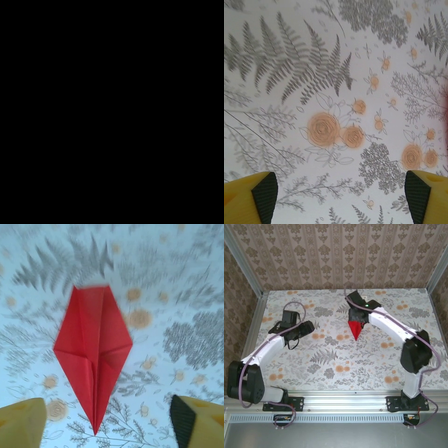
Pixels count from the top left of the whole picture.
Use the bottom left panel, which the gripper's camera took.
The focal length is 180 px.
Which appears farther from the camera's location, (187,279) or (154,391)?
(187,279)

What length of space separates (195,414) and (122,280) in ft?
0.783

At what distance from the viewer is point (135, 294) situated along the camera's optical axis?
0.276 meters

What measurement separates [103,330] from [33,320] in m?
0.105

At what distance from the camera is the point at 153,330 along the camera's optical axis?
0.268 metres

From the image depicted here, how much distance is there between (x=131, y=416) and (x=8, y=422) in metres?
0.208

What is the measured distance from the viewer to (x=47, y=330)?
262 mm

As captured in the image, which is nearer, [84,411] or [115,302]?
[84,411]

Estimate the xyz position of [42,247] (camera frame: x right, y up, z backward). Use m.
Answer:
(-0.110, 0.141, -0.283)

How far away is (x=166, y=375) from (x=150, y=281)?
14.3cm

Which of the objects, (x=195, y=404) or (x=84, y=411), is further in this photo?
(x=84, y=411)

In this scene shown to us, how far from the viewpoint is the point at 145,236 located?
0.965 ft

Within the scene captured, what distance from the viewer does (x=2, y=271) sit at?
27.4cm

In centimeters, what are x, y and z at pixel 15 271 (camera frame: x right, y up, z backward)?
(-14.9, 10.0, -27.5)

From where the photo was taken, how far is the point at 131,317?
0.887ft

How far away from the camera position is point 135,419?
246 mm

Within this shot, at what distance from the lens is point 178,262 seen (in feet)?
0.948
